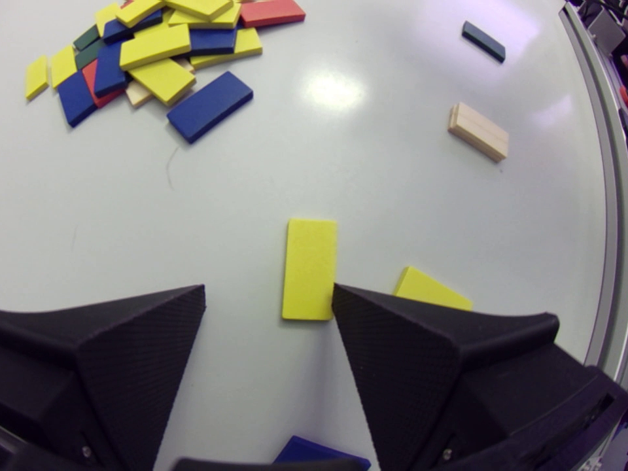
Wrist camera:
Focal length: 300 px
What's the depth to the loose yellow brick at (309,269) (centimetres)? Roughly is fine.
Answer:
Close to 12 centimetres.
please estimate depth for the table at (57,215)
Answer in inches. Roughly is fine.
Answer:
Estimated at 4 inches.
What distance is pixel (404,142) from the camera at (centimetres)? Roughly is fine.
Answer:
Its depth is about 15 centimetres.
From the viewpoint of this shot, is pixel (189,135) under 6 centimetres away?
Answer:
no
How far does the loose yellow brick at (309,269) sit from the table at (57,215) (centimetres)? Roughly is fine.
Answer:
About 14 centimetres.
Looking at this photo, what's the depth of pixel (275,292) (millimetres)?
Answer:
I'd estimate 124 millimetres.
